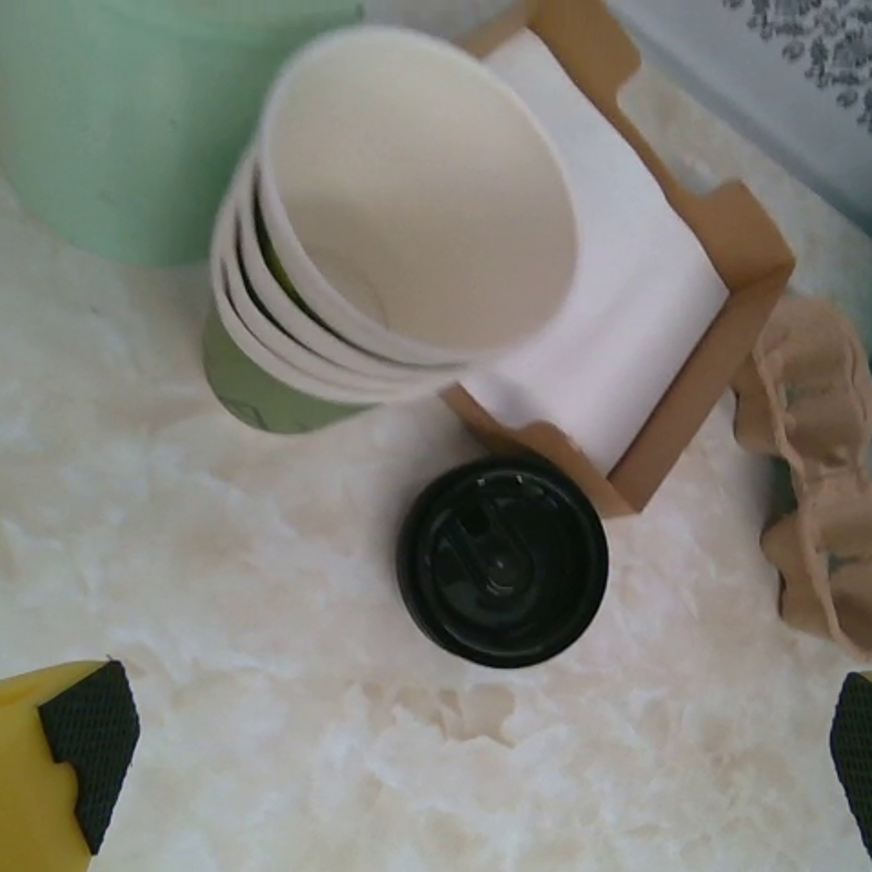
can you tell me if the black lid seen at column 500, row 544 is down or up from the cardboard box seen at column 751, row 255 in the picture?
down
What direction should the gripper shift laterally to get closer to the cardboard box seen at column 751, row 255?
right
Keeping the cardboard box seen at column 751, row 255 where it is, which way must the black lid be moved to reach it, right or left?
right
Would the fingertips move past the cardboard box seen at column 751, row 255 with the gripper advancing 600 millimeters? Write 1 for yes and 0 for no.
1
